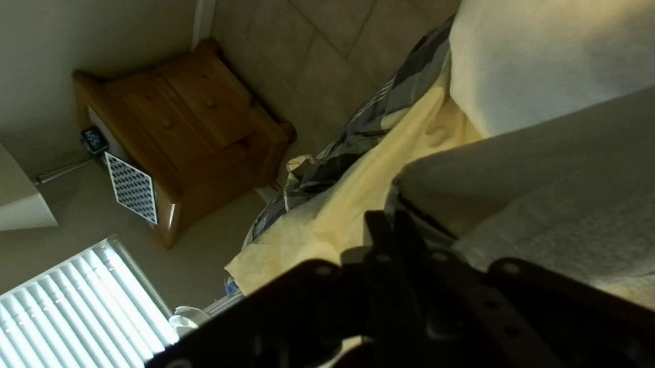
The spot at x=97, y=279 — depth, in m?
1.72 m
How far does the camera sit from the spot at x=463, y=282, in m?
0.11 m
Estimate the camera's range to the spot at x=23, y=206. Report lengths in m.
1.57 m
the depth at the spot at x=209, y=220, in m?
1.96 m
